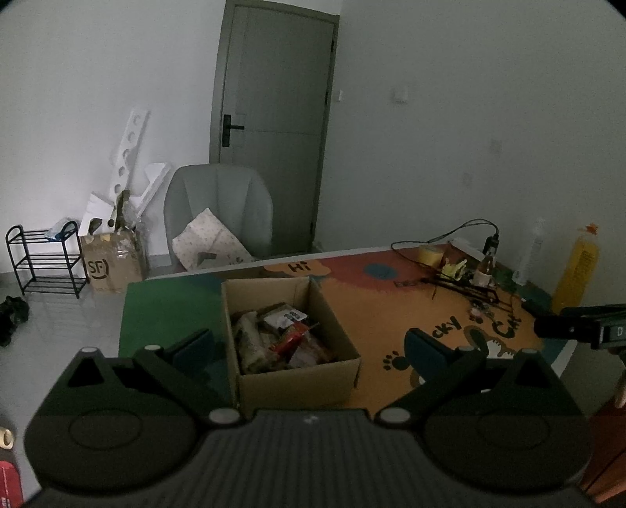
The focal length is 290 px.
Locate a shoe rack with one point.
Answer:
[45,258]

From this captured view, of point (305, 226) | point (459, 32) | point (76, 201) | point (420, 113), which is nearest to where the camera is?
point (459, 32)

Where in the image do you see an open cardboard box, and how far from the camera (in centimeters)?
[297, 375], 31.1 centimeters

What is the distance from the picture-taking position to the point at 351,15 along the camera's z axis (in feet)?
5.05

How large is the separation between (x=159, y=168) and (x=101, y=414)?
6.384 feet

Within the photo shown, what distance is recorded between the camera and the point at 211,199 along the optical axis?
3.860 feet

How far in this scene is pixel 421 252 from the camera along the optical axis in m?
0.82

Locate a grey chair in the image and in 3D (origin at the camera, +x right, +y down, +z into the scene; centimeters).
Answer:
[219,207], at (-38.9, -23.3, 120.4)

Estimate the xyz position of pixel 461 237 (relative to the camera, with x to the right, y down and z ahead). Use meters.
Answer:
(0.644, -0.105, 1.125)

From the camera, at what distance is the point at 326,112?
2021 mm

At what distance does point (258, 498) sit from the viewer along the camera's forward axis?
0.04m

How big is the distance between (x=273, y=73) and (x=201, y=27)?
635 mm

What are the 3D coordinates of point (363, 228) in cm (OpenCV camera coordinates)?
(33.5, -21.1, 180.7)

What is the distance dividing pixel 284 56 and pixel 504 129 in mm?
1579

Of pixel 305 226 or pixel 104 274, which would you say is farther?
pixel 305 226

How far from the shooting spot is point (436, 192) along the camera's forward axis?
4.049 ft

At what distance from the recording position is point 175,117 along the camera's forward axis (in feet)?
5.26

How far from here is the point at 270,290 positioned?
484 mm

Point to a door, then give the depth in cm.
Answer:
[274, 117], 189.2 cm

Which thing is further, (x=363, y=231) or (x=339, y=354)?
(x=363, y=231)

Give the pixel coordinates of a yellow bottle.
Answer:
(577, 270)

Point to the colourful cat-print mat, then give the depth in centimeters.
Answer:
(376, 309), 60.6 centimeters

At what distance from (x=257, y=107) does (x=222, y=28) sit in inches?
25.88
